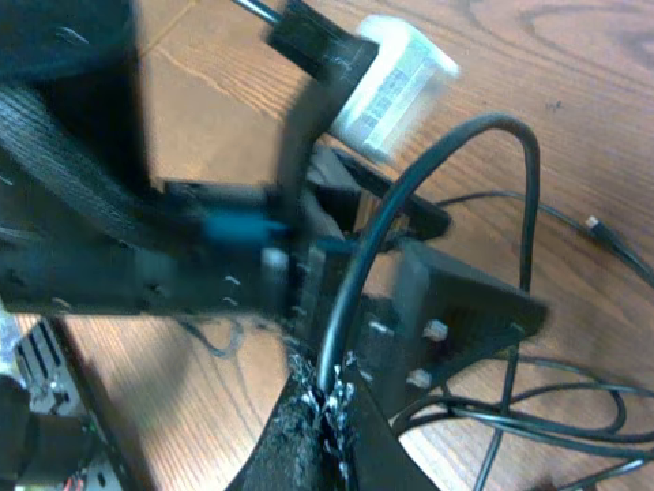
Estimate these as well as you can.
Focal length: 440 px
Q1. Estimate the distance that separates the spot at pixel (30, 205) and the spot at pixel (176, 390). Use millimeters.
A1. 377

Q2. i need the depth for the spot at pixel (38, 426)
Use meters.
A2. 0.390

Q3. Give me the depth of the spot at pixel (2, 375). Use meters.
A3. 0.372

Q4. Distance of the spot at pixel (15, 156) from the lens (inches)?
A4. 4.1

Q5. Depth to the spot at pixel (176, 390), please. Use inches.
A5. 17.8

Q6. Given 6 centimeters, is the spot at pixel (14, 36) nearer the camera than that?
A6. no

